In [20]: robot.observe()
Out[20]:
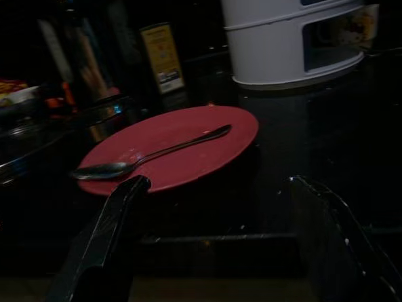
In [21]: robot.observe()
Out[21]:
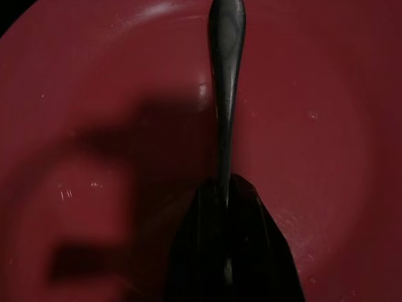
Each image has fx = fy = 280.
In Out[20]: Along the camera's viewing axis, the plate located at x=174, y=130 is 15.1 inches out.
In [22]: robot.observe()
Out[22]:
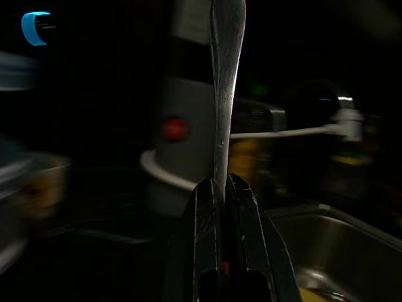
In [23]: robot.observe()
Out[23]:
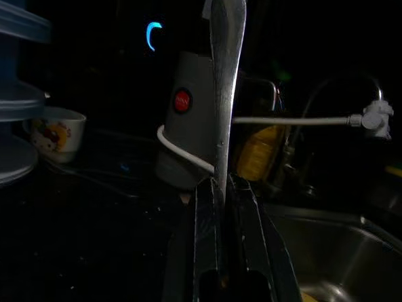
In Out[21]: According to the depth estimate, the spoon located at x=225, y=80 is 3.9 inches from the camera.
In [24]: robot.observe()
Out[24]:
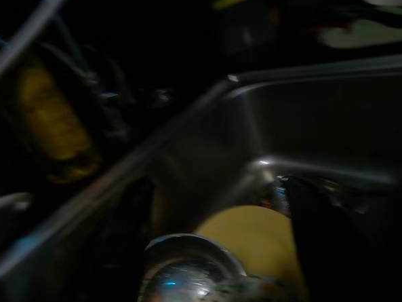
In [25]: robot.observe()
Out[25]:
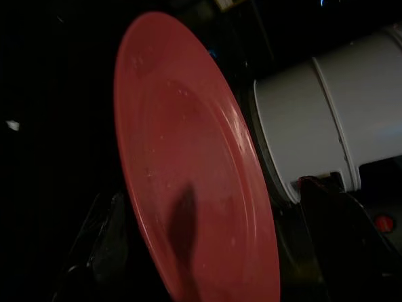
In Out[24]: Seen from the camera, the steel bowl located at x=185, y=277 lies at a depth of 13.8 inches.
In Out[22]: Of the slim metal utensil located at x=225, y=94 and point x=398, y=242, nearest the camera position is the slim metal utensil located at x=225, y=94.
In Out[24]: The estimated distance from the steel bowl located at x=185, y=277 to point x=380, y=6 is 22.2 inches.
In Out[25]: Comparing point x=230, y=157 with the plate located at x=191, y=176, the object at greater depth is point x=230, y=157.
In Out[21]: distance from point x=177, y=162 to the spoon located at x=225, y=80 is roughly 1.7 inches
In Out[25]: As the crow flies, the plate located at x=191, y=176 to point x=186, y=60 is 3.3 inches.
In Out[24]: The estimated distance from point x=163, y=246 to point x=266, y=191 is 8.6 inches.
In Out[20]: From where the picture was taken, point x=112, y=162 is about 12.8 inches away.
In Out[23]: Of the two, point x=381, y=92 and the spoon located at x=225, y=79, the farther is point x=381, y=92.
